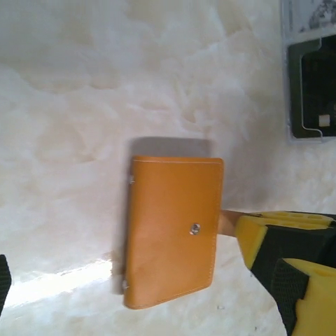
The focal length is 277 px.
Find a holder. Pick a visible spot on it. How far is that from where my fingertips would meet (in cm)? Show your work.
Where the fingertips would meet: at (141, 270), depth ≈ 9.4 cm
Holder: at (175, 231), depth ≈ 19.4 cm
Forward = object depth − fingertip depth = 19.4 − 9.4 = 10.0 cm
Right of the fingertips ≈ 2.5 cm
Down from the fingertips ≈ 0.9 cm
Straight-line distance = √(forward² + right² + down²) = √(10.0² + 2.5² + 0.9²) = 10.3 cm
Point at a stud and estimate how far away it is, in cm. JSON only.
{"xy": [195, 227], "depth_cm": 20.3}
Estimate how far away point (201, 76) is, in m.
0.208
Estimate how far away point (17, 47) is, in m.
0.140
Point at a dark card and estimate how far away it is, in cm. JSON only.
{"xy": [327, 87], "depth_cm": 24.6}
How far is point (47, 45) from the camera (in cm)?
14.8
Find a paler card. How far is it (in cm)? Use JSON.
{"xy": [322, 14], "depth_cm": 23.3}
